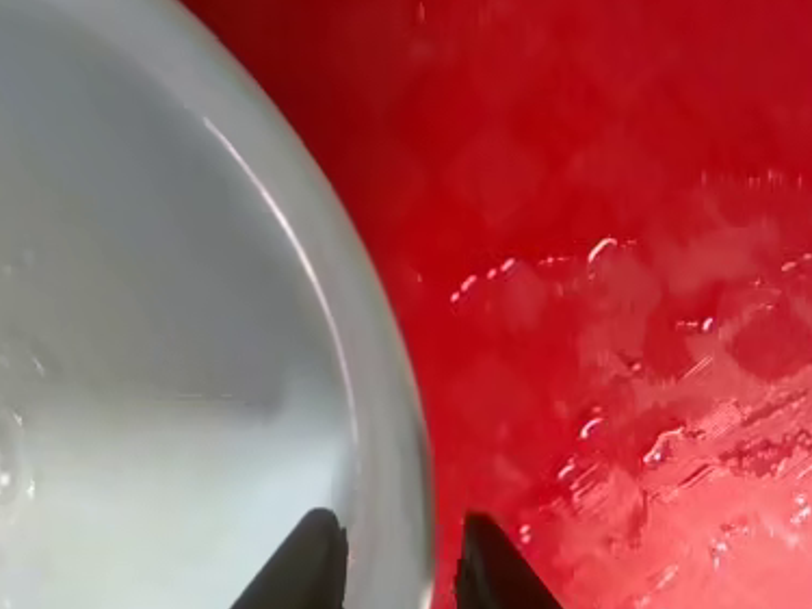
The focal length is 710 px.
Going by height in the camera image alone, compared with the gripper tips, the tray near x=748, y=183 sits higher.
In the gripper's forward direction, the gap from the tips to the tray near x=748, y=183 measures 29 mm.
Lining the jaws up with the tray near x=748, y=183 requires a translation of 52 mm right and 42 mm up.
